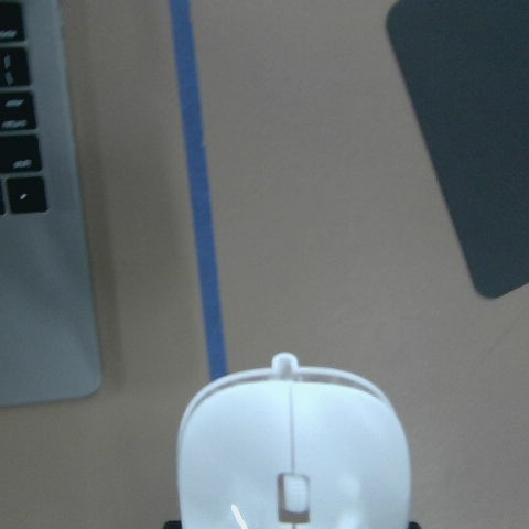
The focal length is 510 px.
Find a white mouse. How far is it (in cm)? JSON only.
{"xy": [289, 445], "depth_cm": 14.1}
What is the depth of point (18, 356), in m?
0.261
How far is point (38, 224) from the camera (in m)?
0.250
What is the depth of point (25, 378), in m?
0.263
